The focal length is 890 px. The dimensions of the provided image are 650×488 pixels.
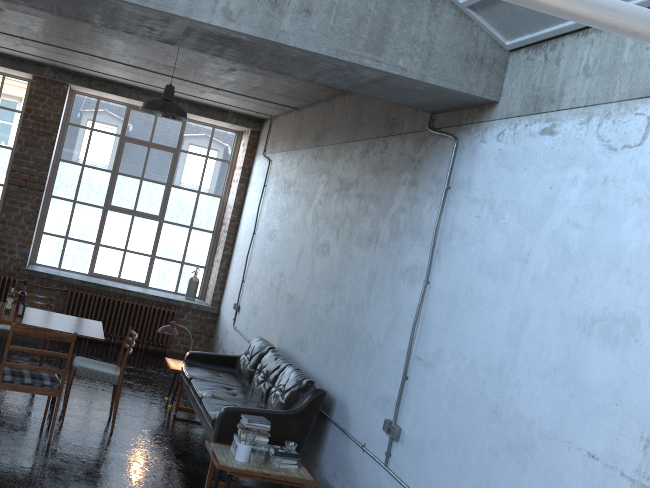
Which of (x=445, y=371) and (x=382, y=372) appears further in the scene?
(x=382, y=372)

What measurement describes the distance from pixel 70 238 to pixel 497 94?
31.7 feet

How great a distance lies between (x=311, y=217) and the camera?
991cm

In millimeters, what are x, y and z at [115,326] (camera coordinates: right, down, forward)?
(-3186, 1257, 13374)

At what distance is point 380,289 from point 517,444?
262 cm

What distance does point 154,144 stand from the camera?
14296 mm

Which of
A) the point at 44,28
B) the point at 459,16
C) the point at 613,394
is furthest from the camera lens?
the point at 44,28

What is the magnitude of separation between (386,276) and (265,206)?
5310mm

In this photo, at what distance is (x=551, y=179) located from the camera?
5.13 m

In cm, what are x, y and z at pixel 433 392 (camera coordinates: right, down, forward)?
(71, 98, 602)

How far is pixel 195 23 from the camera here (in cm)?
550

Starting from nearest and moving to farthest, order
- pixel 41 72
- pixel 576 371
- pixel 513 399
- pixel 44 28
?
1. pixel 576 371
2. pixel 513 399
3. pixel 44 28
4. pixel 41 72

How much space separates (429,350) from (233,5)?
2673mm

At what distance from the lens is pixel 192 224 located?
14.6m

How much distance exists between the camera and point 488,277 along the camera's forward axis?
5614mm

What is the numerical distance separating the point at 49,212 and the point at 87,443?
6.81m

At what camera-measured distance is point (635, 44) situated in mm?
4612

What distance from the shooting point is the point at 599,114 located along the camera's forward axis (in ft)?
15.7

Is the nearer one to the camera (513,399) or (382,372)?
(513,399)

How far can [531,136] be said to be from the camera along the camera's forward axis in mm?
5458

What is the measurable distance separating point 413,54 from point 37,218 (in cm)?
891

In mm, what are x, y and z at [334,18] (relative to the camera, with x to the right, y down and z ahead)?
(62, -1444, 5633)

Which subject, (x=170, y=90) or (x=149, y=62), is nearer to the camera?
(x=170, y=90)
